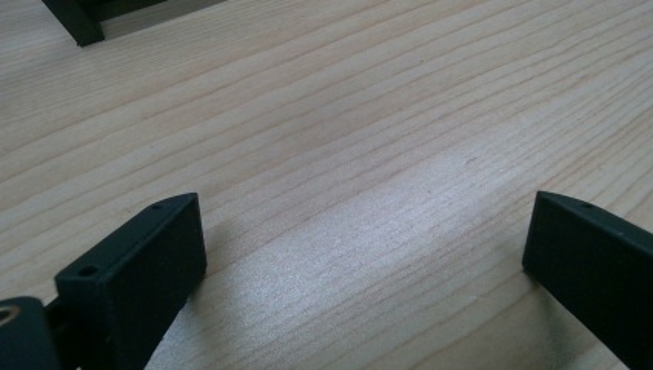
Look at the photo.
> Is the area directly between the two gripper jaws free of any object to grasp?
Yes, it is empty.
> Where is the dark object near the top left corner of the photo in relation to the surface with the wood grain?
The dark object is resting on the surface with the wood grain.
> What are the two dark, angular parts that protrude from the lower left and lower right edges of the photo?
They are the jaws of the gripper.
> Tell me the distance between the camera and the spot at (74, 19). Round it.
12 cm.
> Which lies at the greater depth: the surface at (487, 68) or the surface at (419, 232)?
The surface at (487, 68).
